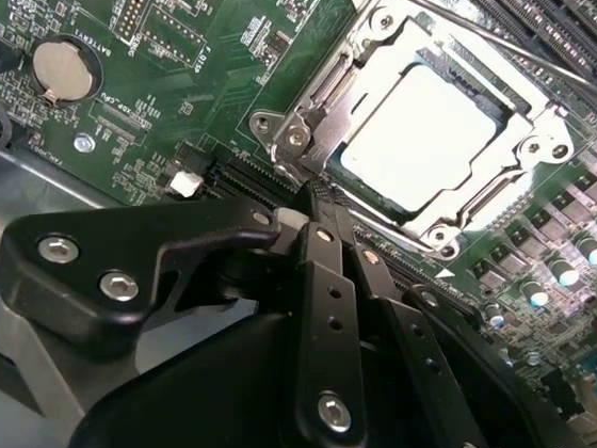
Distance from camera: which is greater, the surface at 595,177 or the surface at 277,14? The surface at 595,177
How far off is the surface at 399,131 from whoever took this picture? 14.6 cm
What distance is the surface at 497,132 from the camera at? 14.6 cm
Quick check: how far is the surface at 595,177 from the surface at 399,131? 7.8 cm
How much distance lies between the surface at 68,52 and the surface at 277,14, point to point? 7.0 cm
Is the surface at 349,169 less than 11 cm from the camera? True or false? False
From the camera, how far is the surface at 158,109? 15.3 cm
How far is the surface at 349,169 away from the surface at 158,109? 7.3 cm
